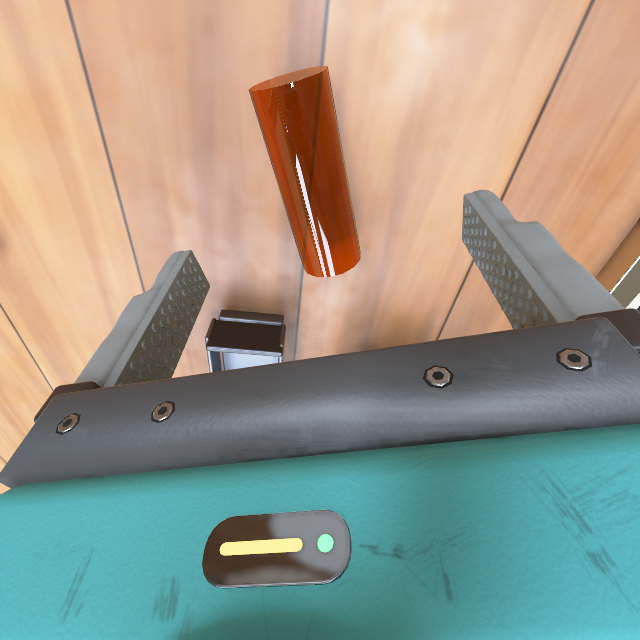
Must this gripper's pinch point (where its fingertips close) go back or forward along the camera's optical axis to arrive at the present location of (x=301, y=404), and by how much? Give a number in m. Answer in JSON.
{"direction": "back", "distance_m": 0.088}

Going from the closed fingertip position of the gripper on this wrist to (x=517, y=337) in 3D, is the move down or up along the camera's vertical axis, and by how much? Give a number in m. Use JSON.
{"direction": "down", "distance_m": 0.035}

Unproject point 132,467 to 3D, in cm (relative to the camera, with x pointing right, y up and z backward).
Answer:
(-3.1, -2.5, -6.0)

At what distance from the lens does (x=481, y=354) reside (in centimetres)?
6.1

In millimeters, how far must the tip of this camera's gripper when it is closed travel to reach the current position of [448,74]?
134

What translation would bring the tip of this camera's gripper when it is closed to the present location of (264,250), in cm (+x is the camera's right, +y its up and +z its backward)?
(-4.4, 2.1, -12.3)

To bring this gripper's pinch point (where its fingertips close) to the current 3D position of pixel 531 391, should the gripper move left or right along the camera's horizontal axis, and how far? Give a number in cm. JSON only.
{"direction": "right", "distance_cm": 3.0}

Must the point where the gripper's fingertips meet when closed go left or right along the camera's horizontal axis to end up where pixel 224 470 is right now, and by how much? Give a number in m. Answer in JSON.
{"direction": "left", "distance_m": 0.017}

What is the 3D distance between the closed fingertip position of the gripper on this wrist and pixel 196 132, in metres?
0.133

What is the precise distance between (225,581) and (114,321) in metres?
0.331

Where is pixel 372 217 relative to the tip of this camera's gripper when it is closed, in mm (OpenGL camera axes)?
(35, 41, -104)

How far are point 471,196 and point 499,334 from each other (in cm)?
8.6

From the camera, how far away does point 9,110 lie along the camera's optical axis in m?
0.212

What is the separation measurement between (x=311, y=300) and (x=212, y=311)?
8.8 cm

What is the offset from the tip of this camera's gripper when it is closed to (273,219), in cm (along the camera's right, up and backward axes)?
(-3.5, 4.0, -10.6)

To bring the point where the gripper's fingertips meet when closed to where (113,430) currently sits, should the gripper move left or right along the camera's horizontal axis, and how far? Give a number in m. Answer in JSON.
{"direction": "left", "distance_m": 0.040}

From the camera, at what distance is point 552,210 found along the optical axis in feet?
0.815

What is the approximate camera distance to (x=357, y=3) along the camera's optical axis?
0.587 feet

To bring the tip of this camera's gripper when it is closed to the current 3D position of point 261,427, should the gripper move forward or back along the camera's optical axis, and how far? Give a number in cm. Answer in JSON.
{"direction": "back", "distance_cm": 9.0}

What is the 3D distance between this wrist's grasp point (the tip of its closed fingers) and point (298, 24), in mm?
126
